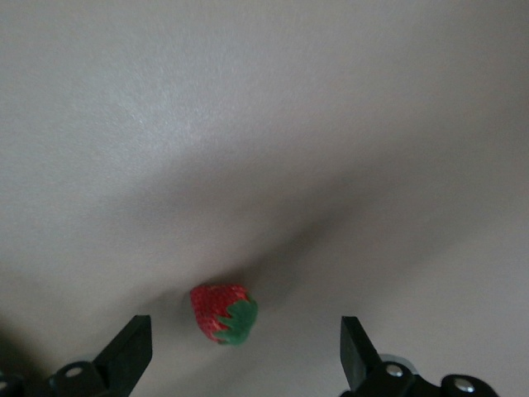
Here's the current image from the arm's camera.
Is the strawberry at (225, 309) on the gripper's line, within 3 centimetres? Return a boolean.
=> true
